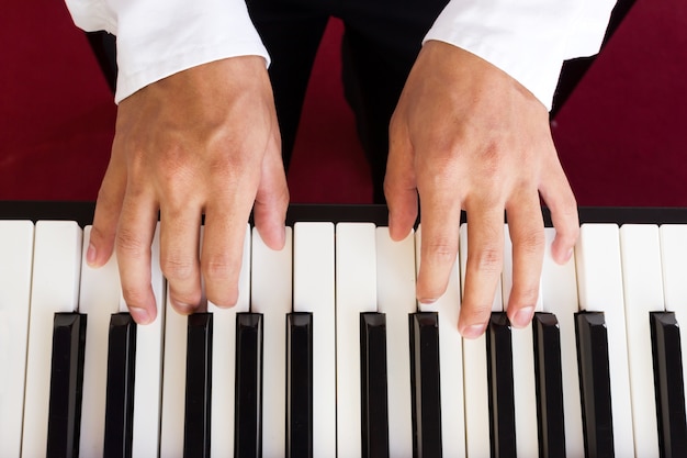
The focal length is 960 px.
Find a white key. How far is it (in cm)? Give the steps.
Location: (324, 324)
Opposite edges: (311, 223), (326, 456)
Span in the image = sqrt((326 - 311)^2 + (456 - 223)^2) = 233 px
True span: about 12.8 cm
Depth = focal length * true span / span in the image = 960 * 12.8 / 233 = 52.7 cm
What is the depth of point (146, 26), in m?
0.526
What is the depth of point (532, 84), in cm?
53.5
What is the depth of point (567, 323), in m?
0.537
